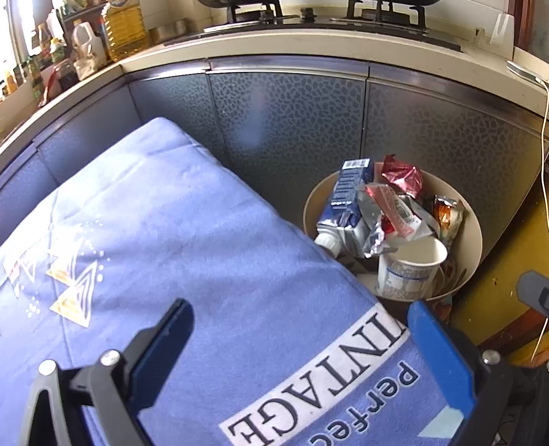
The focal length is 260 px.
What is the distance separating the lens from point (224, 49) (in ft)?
1.541

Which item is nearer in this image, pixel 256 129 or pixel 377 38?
pixel 377 38

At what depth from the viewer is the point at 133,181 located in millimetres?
311

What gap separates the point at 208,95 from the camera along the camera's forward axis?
2.004 ft

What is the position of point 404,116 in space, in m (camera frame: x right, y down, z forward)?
(0.233, -0.198, 0.409)

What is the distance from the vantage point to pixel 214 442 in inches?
5.27

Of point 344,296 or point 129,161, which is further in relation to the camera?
point 129,161

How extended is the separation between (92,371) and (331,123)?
542 mm

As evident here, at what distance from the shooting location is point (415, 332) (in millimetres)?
96

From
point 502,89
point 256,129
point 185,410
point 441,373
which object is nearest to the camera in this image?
point 441,373

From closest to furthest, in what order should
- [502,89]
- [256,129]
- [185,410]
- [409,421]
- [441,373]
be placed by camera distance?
[441,373]
[409,421]
[185,410]
[502,89]
[256,129]

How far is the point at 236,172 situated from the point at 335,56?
0.467m

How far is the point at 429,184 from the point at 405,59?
0.209 metres

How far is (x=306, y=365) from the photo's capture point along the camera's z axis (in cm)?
16.4

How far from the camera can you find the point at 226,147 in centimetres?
72.3

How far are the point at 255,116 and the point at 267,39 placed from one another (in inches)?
8.05

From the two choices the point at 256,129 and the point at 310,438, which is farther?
the point at 256,129

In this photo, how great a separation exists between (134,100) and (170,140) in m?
0.612

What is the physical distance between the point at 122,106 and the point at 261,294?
86.5 centimetres

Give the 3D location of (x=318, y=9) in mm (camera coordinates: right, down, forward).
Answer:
(140, -805, 736)

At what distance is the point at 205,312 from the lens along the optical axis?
0.645 ft

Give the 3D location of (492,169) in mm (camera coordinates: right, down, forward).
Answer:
(409, -108, 363)

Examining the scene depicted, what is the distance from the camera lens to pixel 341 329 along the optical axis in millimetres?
174
